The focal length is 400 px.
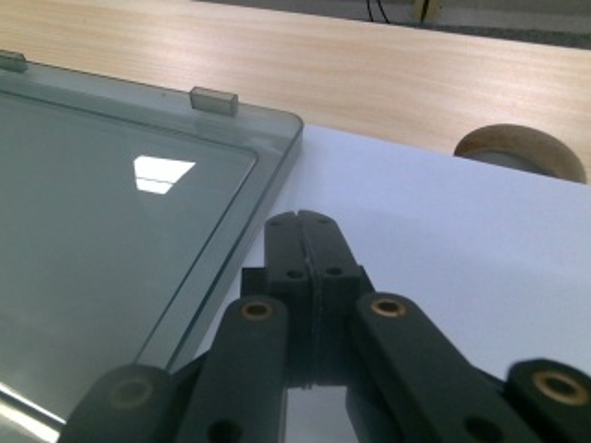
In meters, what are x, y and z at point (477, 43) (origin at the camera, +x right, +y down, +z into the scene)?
(0.095, -0.094, 0.219)

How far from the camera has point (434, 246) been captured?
135mm

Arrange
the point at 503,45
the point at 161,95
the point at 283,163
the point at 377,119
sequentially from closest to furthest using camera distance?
the point at 283,163 → the point at 161,95 → the point at 377,119 → the point at 503,45

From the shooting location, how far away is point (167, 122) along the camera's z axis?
6.44 inches

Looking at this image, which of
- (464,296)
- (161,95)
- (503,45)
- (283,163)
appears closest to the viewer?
(464,296)

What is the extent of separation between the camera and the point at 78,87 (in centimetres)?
18.0

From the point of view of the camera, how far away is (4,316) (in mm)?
117

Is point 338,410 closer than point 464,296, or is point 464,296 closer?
point 338,410

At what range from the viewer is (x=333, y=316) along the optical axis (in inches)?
3.11

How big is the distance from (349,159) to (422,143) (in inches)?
1.96

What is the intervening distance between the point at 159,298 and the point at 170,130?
8.4 centimetres

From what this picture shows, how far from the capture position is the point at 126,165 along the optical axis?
152mm

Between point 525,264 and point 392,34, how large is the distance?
154 mm

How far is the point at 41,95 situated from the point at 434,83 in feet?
0.62

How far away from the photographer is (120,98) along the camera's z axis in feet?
0.57

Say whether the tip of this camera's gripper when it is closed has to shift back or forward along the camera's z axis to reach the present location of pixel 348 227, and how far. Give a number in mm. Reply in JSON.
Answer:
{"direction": "forward", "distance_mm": 27}

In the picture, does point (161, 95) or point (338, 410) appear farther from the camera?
point (161, 95)

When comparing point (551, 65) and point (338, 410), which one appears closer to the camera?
point (338, 410)

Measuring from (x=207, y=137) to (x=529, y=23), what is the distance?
145.4 centimetres

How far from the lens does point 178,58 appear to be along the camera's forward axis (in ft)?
0.75

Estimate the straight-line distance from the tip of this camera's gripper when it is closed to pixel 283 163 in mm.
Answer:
44

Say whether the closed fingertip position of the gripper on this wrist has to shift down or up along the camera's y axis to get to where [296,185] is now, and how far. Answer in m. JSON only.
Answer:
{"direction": "up", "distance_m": 0.020}

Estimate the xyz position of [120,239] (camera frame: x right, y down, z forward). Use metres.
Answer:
(-0.057, 0.006, 0.127)

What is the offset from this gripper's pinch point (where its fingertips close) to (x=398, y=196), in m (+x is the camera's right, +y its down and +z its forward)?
(0.037, -0.015, 0.033)

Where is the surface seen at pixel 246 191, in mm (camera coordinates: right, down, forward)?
(-17, -11, 139)

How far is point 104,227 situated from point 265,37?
0.508 ft

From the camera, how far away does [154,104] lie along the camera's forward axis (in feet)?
0.56
